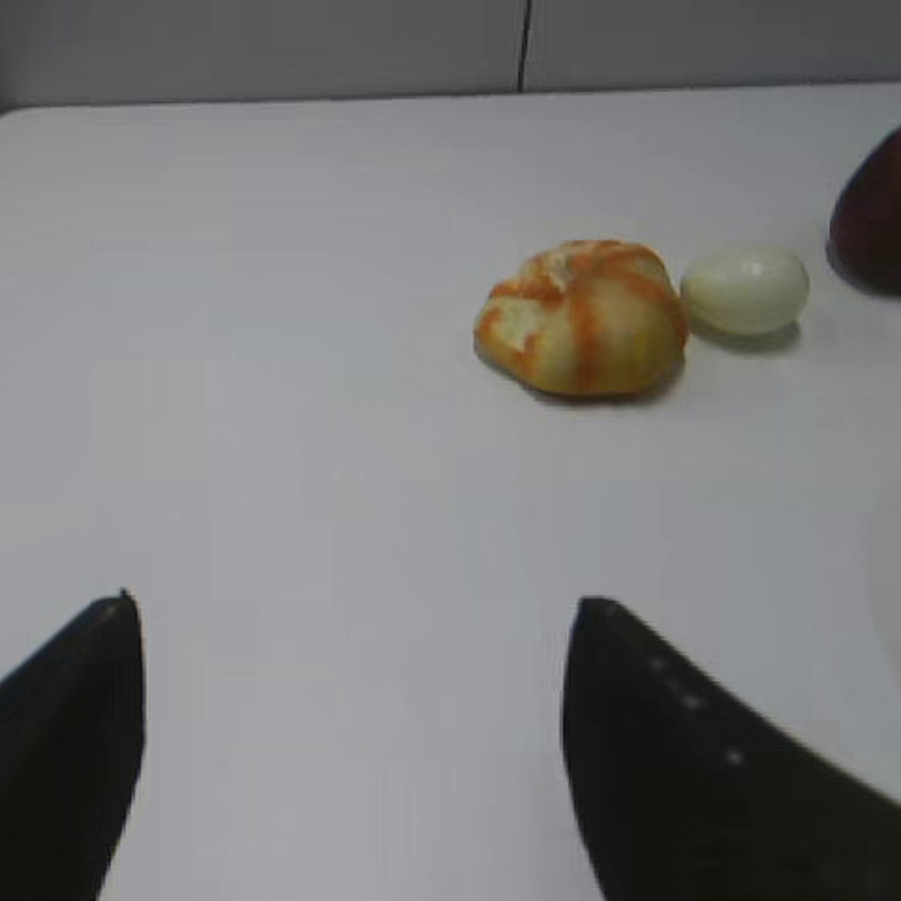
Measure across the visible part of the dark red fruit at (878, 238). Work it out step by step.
True size ≈ 8.2 cm
Opposite edges: (878, 147), (878, 293)
Size in the image = 293 − 147 = 146 px
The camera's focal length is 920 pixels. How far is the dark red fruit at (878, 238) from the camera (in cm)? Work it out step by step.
Distance = focal length × true size ÷ size in the image = 920 × 8.2 ÷ 146 = 51.7 cm
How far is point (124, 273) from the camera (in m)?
0.556
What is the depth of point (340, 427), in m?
0.468
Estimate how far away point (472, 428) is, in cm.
46.4
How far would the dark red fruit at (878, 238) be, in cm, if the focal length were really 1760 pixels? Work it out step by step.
Distance = focal length × true size ÷ size in the image = 1760 × 8.2 ÷ 146 = 98.8 cm
